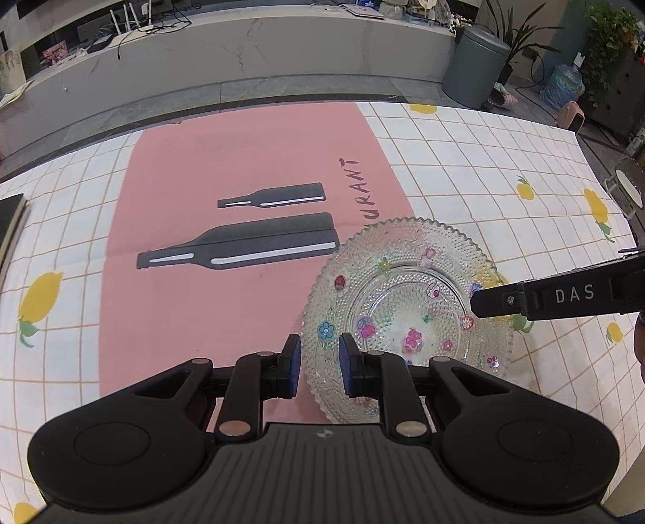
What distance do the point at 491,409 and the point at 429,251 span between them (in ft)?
0.45

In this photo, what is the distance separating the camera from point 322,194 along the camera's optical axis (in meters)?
0.28

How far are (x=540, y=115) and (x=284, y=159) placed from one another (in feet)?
6.94

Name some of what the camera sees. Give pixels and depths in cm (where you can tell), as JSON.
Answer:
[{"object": "pink placemat", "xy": [242, 161], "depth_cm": 29.8}, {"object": "large clear beaded glass plate", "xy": [403, 282]}, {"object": "grey bin", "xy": [475, 68], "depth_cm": 105.5}]

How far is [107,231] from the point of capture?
0.24 metres

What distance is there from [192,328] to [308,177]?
18.2 centimetres

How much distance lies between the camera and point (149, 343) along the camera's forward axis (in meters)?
0.20

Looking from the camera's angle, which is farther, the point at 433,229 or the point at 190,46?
the point at 190,46

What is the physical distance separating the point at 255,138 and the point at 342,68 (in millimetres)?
1183

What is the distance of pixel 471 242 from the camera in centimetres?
18.4

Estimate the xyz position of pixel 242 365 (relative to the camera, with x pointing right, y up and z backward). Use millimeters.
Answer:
(-27, -32, -93)

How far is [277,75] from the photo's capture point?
115.1 cm

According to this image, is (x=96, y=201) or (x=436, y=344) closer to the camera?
(x=436, y=344)

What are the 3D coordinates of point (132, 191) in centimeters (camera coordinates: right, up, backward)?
(-20.4, 8.3, -26.7)

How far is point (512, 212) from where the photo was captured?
0.31m

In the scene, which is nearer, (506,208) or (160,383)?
(160,383)

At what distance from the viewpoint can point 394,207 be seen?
0.936ft

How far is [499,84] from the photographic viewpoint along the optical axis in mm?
1288
